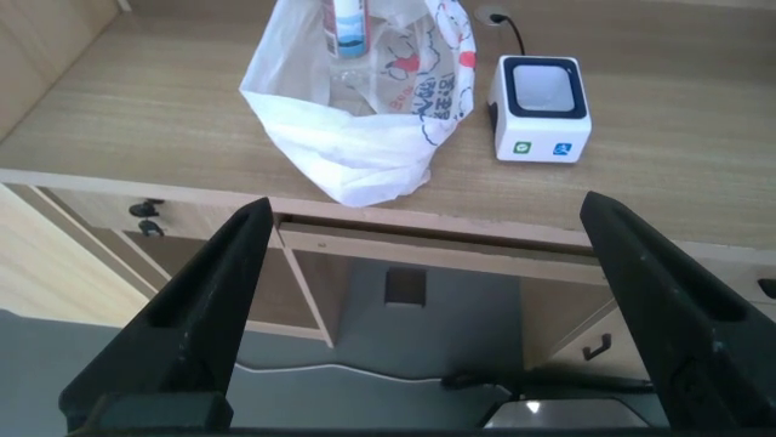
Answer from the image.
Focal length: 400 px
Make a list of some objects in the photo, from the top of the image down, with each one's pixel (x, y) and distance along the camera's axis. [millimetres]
- plastic bottle: [346, 22], 463 mm
- white plastic bag: [420, 85], 528 mm

